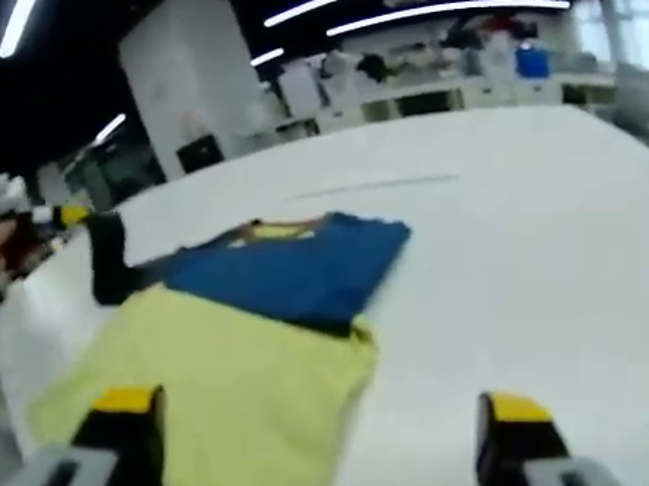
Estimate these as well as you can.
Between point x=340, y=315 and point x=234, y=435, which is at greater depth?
point x=340, y=315
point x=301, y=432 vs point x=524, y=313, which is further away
point x=524, y=313
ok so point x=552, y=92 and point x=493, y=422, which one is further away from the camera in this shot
point x=552, y=92
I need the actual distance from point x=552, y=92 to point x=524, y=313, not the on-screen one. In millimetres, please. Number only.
2398
